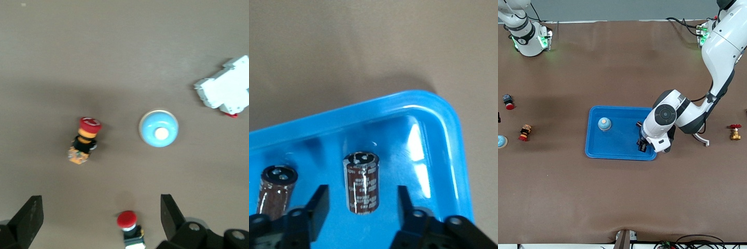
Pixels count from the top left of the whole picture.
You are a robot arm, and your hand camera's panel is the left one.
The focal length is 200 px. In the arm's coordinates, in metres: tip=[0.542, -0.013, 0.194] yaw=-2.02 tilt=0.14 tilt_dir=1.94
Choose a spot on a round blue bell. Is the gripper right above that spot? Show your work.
Round blue bell: at (159, 128)
Going straight down, the gripper lands at: (118, 134)
Offset right in the image ~ 0.067 m
Offset up in the image ~ 0.020 m
Image right, in the arm's axes = (cos(yaw), sin(yaw)) = (cos(-2.02), sin(-2.02)) = (-0.434, -0.901)
Image up, in the arm's axes = (-sin(yaw), cos(yaw)) = (0.901, -0.434)
Move = offset right * image right + offset up * image up = 0.067 * (-0.434, -0.901) + 0.020 * (0.901, -0.434) = (-0.011, -0.069) m
Goal = tip + move = (0.542, -0.013) + (-0.011, -0.069) = (0.531, -0.082) m
Length of the move = sqrt((-0.011)**2 + (-0.069)**2) = 0.070 m
Lined up (within 0.02 m)? 0.070 >= 0.02, so no
